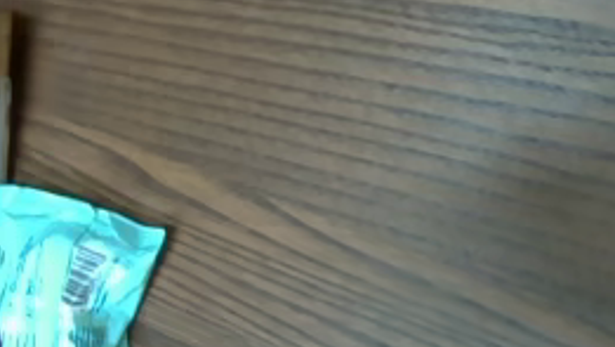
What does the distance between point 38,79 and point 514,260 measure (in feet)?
0.703

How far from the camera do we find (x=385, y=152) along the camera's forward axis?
0.284 meters

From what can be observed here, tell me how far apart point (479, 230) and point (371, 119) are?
57 mm

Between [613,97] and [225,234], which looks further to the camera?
[225,234]

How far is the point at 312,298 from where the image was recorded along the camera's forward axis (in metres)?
0.303

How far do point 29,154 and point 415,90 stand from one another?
17.6cm

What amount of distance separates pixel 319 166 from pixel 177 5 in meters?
0.086

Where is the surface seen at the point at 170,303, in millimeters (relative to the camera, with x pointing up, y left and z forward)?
(-55, 57, 329)

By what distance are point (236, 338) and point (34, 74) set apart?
0.143 m

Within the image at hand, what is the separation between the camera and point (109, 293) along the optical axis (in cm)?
31.8

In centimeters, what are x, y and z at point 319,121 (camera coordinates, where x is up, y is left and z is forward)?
(2.0, -0.5, 29.3)

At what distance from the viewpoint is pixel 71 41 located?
0.332 meters

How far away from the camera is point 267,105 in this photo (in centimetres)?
30.1

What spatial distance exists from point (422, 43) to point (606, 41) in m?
0.064

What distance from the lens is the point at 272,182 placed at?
0.304 m

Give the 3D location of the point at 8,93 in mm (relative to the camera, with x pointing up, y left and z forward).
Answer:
(33, 123, 332)

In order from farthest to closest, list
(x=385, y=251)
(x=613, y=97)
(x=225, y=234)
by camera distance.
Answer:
(x=225, y=234) → (x=385, y=251) → (x=613, y=97)

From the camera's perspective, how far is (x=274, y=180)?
0.303m

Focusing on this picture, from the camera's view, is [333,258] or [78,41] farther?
[78,41]

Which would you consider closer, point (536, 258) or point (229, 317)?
point (536, 258)

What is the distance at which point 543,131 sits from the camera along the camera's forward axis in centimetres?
26.1

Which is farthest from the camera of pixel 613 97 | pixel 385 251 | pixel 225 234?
pixel 225 234

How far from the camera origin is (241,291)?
315 millimetres
